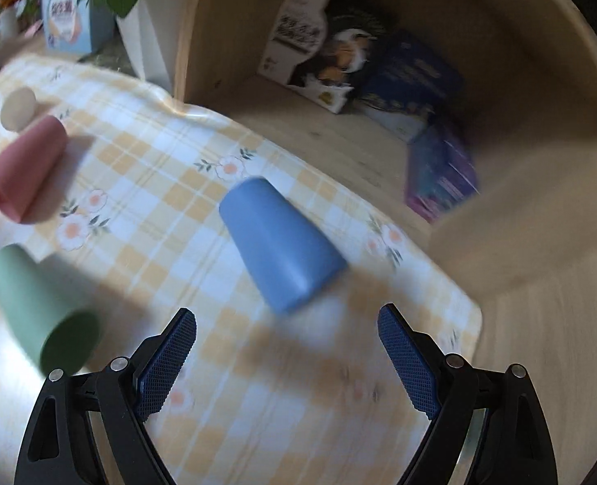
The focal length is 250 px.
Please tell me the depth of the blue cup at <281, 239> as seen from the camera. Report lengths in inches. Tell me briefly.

Maybe 7.4 in.

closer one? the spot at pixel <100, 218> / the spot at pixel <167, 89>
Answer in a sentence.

The spot at pixel <100, 218> is closer.

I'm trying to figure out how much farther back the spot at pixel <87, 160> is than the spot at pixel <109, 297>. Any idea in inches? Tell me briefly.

Roughly 1.2 in farther from the camera.

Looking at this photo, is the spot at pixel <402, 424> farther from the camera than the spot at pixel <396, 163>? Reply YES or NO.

NO

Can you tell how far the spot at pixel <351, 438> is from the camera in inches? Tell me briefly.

7.7 in from the camera.

